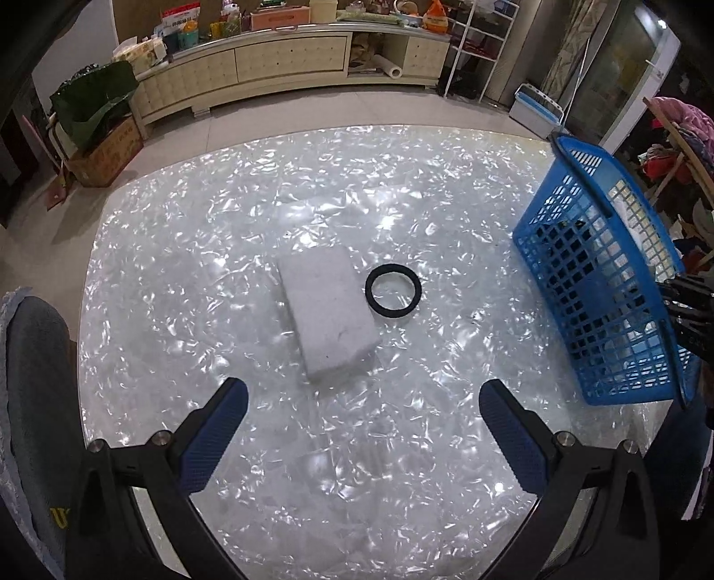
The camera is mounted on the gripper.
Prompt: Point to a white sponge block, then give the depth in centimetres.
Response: [328, 312], 19.1 centimeters

